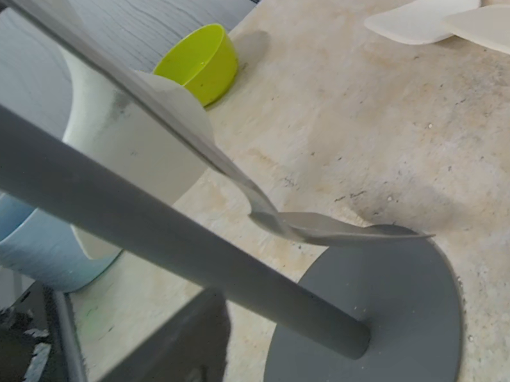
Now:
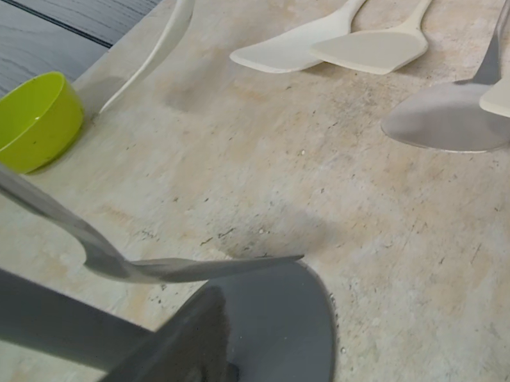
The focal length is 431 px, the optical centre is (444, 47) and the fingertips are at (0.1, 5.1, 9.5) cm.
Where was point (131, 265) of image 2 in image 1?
[284, 223]
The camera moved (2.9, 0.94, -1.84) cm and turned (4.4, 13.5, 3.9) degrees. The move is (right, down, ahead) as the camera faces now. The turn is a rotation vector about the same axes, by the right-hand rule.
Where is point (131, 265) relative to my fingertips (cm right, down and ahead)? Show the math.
Same point in image 1: (284, 223)
Lens distortion: small
With the camera's turn undone = (284, 223) rotated by (-4.4, -13.5, -3.9) degrees = (162, 305)
Parallax in y = 305 - 265 = 40 px
Pixels from centre = 305 - 47 = 258 px
Depth = (focal length * move down - pixels from centre * move ahead) / parallax = (431 * 0.94 - 258 * (-1.84)) / 40 = (405.14 - (-474.72)) / 40 = 879.86 / 40 = 22.0 cm
Right of the camera ~ -16.0 cm
Down from the camera ~ 10.4 cm
Offset = (right, down, depth) - fingertips = (-16.0, 10.4, 22.0) - (0.1, 5.1, 9.5) = (-16.1, 5.3, 12.5) cm
Would closing now pinch that exact spot? no
